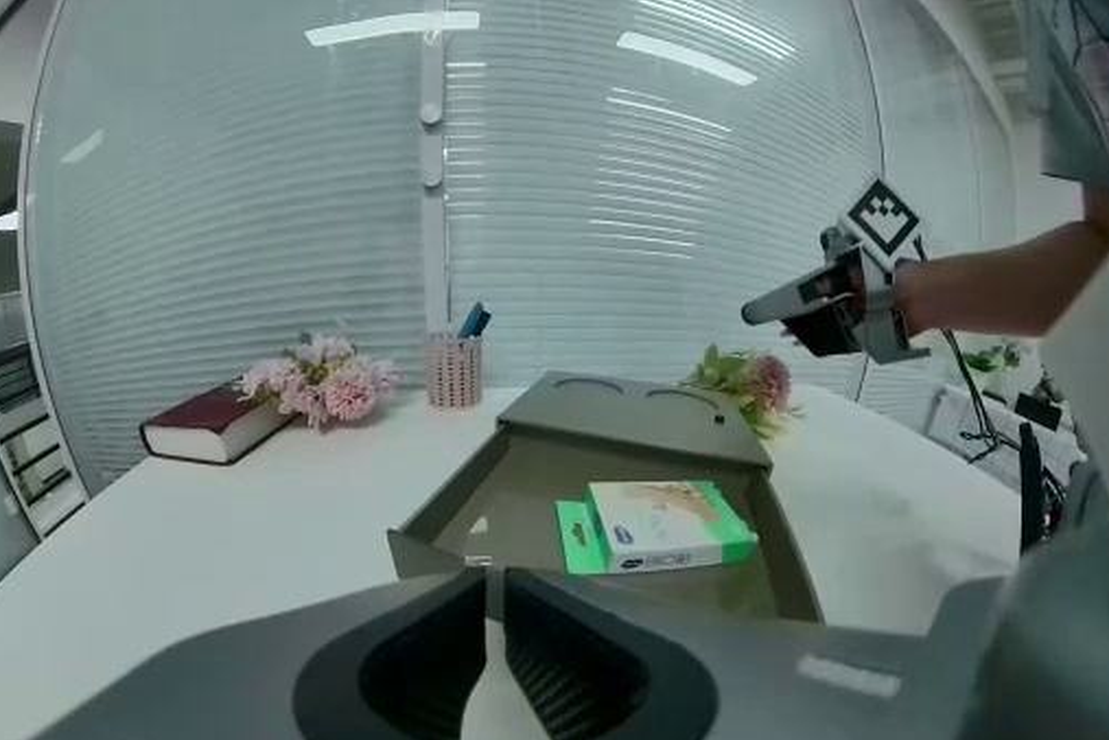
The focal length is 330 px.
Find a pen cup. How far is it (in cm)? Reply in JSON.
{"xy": [451, 360], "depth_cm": 41.4}
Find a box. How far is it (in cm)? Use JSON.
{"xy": [631, 526], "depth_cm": 19.3}
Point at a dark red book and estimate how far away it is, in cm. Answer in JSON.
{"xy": [217, 425], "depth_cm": 26.9}
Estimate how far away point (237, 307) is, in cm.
45.5
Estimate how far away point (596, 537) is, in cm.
20.5
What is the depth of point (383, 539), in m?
0.215
